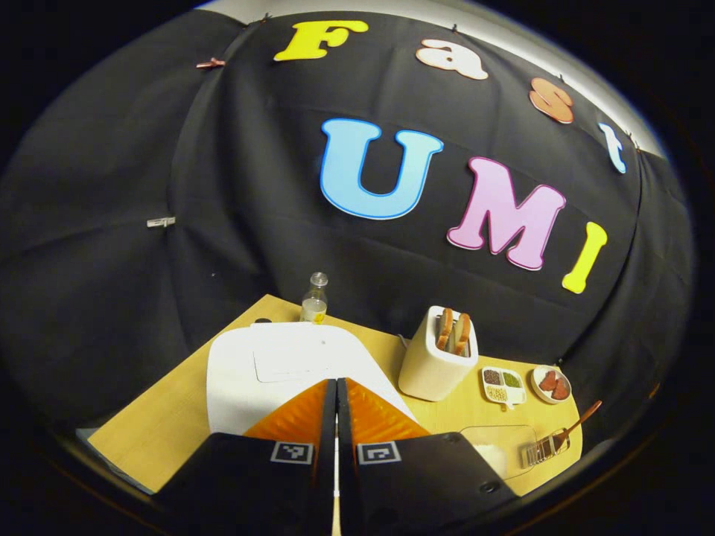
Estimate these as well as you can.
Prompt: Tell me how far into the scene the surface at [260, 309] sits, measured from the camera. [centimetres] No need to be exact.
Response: 64 cm

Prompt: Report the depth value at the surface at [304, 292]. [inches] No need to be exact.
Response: 28 in

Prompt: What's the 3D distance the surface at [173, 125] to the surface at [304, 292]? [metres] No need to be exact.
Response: 0.79 m

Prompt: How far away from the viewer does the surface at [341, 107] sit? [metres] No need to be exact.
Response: 0.53 m

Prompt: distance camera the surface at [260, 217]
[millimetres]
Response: 641 mm

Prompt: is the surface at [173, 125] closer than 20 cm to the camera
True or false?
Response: false

